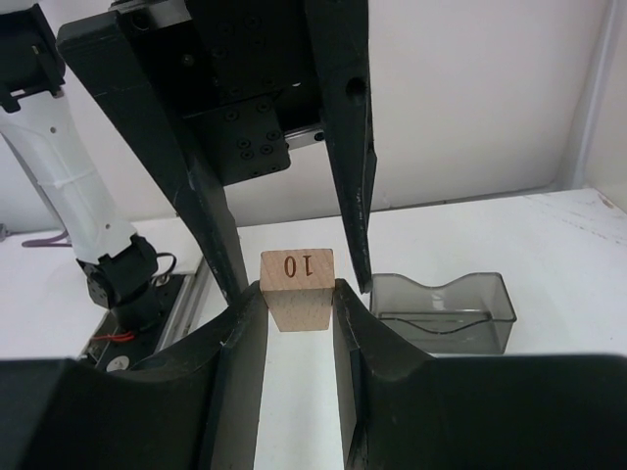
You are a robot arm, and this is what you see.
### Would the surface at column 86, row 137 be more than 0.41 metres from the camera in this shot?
Yes

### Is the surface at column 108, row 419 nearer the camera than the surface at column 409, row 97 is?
Yes

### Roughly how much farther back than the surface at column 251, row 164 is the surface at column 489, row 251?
Looks like 0.411 metres.

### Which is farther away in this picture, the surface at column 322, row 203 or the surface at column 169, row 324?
The surface at column 322, row 203.

